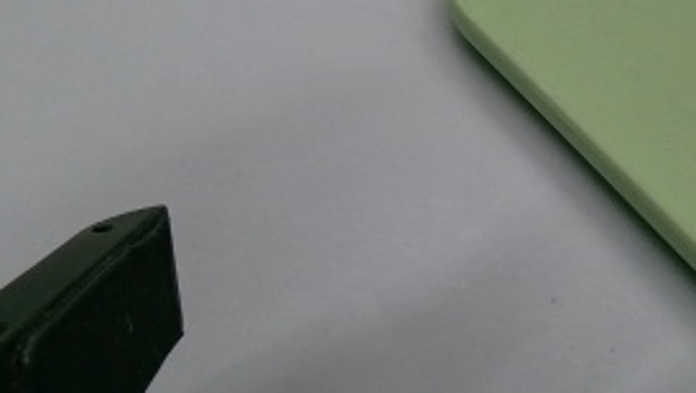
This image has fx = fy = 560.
**Question:** Work out how far the spot at pixel column 327, row 77 is from the camera's viewpoint. Report lengths in metres.
**Answer:** around 0.175 meters

**Question:** Depth of the spot at pixel column 108, row 118 from the viewer? Report lengths in metres.
**Answer:** around 0.167 meters

**Question:** what's the real distance the spot at pixel column 335, row 391 to the spot at pixel column 692, row 144
Report lengths in metres.
**Answer:** around 0.127 meters

**Question:** Guess how far the spot at pixel column 39, row 8 is from the lens. Report lengths in metres.
**Answer:** around 0.188 meters

**Question:** Could you check if the spot at pixel column 628, row 307 is closer to the camera than 0.3 meters?
**Answer:** yes

